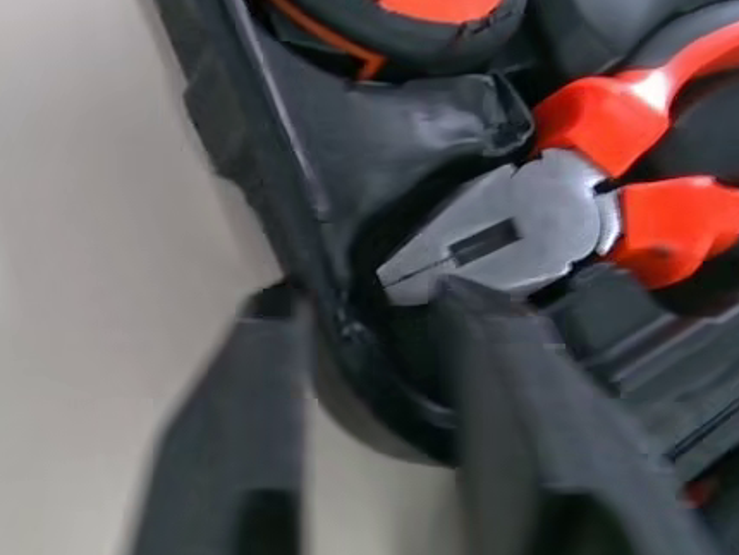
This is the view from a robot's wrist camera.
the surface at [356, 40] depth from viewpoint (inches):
4.3
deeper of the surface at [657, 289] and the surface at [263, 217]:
surface at [657, 289]
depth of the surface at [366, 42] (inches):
4.3
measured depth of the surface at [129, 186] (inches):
4.6
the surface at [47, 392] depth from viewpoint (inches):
4.0
